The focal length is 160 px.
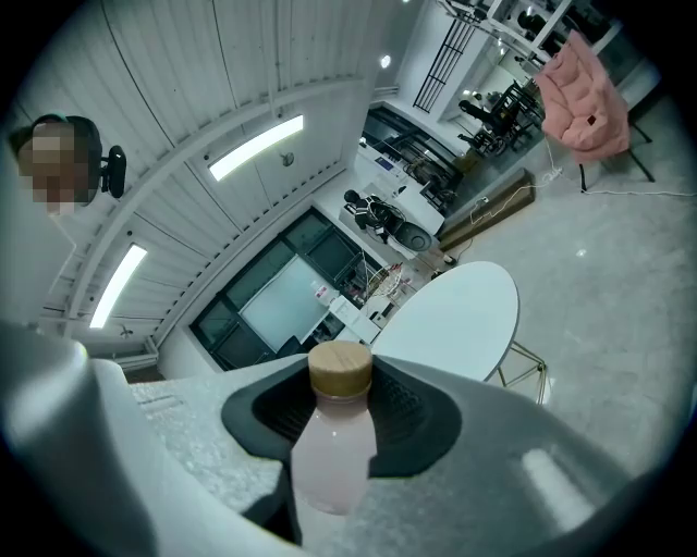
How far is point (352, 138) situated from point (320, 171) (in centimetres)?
96.6

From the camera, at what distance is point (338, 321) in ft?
10.178

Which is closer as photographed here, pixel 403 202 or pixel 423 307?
pixel 423 307

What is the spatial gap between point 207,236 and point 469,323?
3.095 metres

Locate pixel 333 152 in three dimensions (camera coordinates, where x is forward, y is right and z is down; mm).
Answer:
(3084, -249, -2610)

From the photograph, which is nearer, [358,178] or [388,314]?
[388,314]

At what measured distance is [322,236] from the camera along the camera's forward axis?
3.412 meters

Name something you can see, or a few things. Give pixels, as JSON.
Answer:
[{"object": "tan wooden cap", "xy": [340, 370]}, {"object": "small pale pink bottle", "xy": [330, 458]}]

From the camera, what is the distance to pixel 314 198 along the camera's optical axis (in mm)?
3261

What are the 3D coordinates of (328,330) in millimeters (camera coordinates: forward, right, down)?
(3047, -326, 1074)

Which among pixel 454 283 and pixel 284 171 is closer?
pixel 454 283

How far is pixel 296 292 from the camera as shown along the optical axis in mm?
3144

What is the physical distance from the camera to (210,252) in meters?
2.390

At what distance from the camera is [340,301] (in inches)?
99.91

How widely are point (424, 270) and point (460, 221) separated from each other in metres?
1.051

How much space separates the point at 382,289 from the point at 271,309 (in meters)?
2.121

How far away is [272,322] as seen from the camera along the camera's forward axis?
295.1 centimetres

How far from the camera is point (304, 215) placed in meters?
3.530
